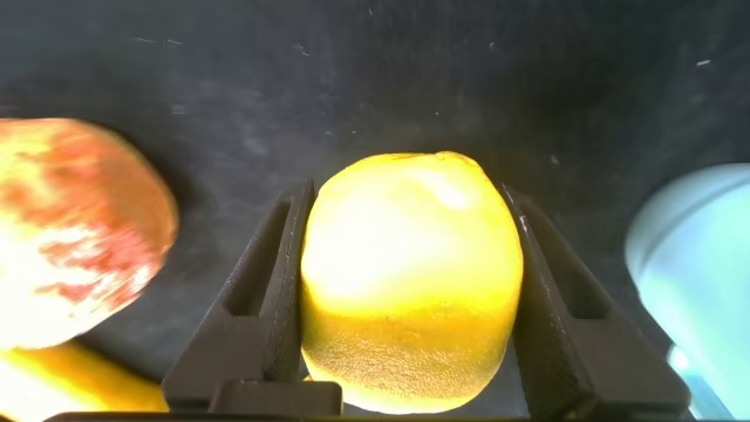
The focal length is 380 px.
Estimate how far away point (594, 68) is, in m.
0.128
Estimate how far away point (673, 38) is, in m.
0.123
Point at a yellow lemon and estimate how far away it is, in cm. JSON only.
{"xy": [413, 259], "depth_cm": 9.3}
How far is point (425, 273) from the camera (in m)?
0.093
